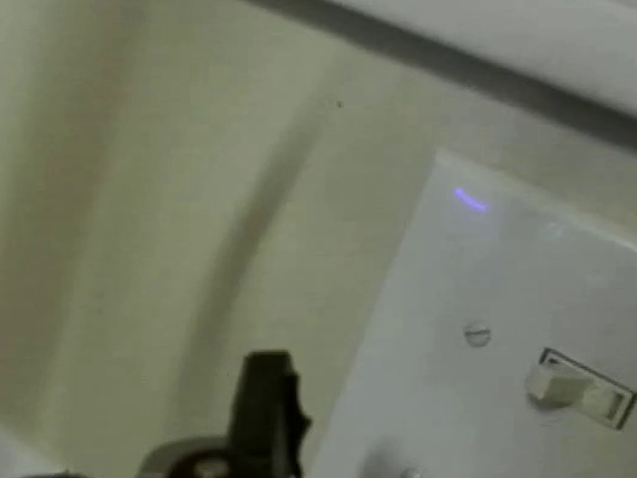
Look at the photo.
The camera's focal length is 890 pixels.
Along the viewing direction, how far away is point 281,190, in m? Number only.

0.263

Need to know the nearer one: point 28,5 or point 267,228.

point 267,228

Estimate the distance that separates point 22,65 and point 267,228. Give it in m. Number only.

0.113

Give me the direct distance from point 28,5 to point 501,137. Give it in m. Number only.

0.174

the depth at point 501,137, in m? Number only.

0.231

